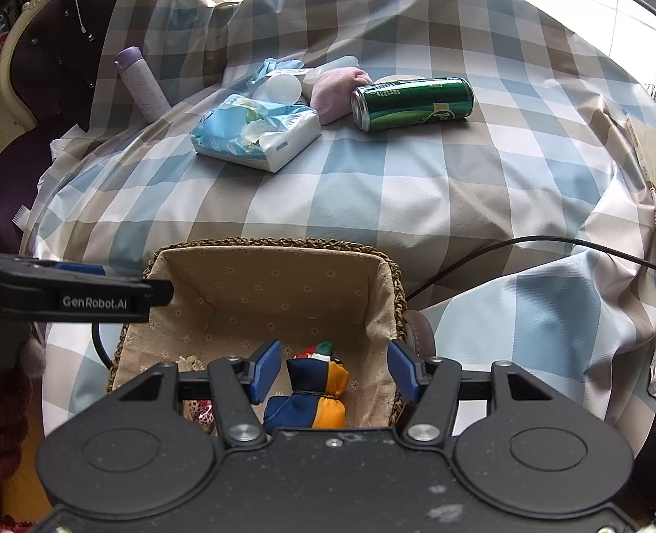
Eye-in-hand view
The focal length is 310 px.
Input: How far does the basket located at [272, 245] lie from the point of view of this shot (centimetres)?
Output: 24.5 centimetres
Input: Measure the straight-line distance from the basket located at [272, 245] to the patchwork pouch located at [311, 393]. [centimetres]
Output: 12.2 centimetres
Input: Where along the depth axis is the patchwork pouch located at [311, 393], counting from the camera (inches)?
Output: 8.9 inches
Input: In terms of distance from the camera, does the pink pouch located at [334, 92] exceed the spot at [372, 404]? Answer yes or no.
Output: yes
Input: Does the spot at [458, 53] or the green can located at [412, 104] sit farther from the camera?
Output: the spot at [458, 53]
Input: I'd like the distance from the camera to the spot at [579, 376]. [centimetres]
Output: 13.1 centimetres
